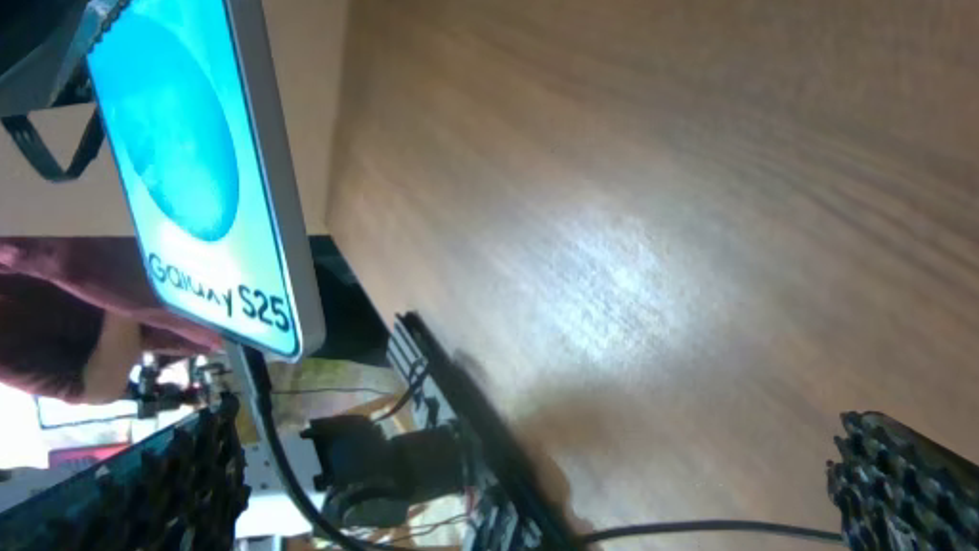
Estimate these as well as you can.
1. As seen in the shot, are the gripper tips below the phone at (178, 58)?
Yes.
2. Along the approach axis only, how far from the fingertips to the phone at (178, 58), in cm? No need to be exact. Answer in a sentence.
Along the tool axis, the phone at (178, 58) sits beyond the tool tip by 6 centimeters.
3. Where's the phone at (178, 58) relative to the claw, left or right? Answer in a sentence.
For alignment with the phone at (178, 58), the direction of travel is left.
